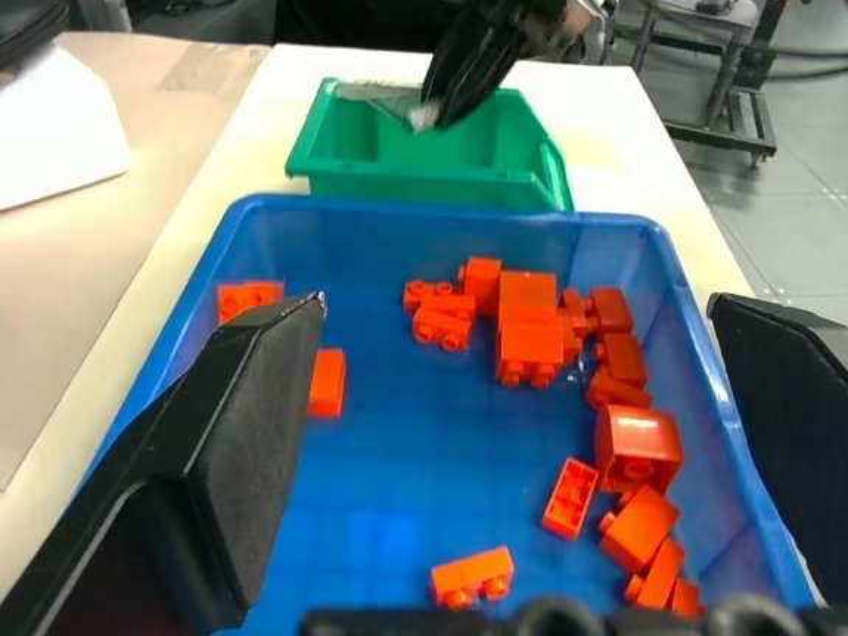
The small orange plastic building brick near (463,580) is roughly 15 mm across.
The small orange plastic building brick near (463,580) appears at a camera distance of 208 mm.
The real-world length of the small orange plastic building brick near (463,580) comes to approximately 30 mm.
